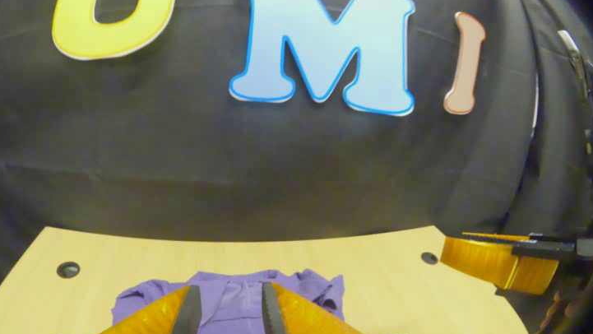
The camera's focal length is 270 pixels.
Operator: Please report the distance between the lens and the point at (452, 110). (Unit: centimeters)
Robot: Roughly 60.6 cm from the viewpoint.
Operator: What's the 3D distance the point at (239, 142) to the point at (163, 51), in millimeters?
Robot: Roughly 271 mm in a straight line.
